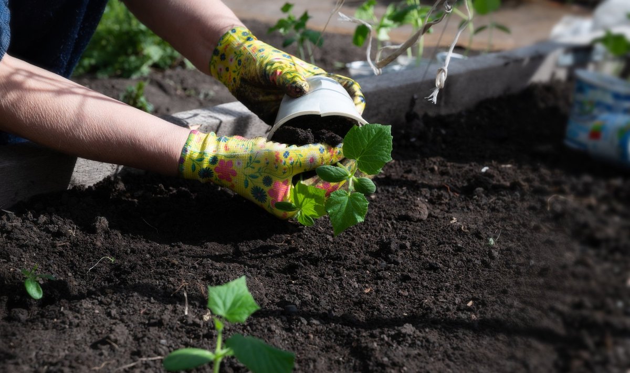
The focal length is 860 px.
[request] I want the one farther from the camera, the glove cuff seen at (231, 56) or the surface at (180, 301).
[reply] glove cuff seen at (231, 56)
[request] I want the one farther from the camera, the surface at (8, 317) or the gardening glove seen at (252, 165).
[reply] gardening glove seen at (252, 165)
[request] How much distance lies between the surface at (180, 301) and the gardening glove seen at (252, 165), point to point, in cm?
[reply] 19.2
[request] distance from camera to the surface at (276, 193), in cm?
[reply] 99.6
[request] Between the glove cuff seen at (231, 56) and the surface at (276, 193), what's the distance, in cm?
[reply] 22.0
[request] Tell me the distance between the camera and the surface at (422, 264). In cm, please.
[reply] 96.4
